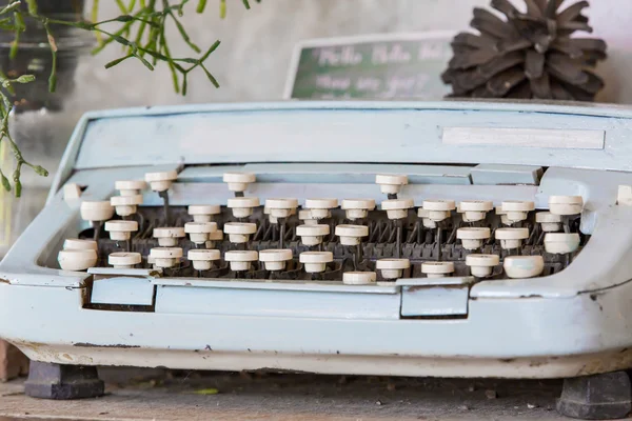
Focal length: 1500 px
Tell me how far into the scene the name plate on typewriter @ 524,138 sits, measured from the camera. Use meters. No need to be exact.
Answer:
0.79 m.
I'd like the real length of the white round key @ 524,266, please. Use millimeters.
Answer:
19 mm.
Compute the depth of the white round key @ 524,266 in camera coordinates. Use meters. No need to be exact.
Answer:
0.71 m.
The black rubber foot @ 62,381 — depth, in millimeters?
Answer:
777 mm.
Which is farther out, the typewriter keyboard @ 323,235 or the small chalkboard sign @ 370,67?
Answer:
The small chalkboard sign.
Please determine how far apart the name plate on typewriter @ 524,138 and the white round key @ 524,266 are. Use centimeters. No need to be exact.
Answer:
11 cm.
